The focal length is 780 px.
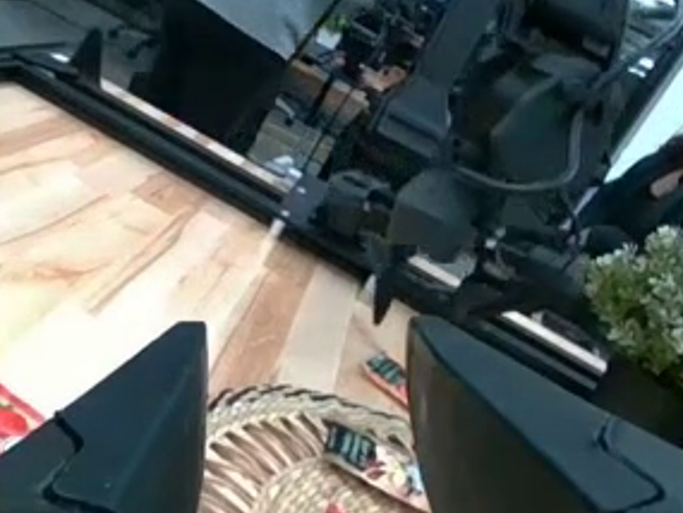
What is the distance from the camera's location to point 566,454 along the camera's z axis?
71mm

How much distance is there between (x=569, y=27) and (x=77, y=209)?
36.4 centimetres

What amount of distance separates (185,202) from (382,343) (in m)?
0.220

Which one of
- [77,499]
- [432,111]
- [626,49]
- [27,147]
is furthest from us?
[432,111]

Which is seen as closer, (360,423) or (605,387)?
(360,423)

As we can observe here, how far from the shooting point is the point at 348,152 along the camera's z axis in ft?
2.501

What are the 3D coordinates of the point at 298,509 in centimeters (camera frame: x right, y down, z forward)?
(-2.3, 12.8, 40.0)

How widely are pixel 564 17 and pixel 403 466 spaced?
0.292 meters

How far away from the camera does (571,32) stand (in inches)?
19.69

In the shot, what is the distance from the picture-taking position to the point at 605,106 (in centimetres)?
45.3

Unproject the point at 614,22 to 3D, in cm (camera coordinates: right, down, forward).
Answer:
(16.5, -14.4, 49.3)

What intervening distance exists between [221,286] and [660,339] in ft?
1.177

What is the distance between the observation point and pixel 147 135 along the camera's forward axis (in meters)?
0.775

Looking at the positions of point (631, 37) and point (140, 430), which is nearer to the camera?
point (140, 430)

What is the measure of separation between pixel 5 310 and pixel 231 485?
157 millimetres

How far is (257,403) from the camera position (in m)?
0.465

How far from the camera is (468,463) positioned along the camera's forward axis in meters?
0.087

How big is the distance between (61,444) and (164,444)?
1.0cm

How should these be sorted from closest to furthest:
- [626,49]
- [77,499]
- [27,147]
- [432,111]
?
[77,499], [626,49], [27,147], [432,111]

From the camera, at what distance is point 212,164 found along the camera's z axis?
809 millimetres

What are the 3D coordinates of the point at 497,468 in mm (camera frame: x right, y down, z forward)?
(15, 21, 80)

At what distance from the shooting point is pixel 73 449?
0.219ft

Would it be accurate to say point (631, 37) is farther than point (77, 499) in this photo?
Yes
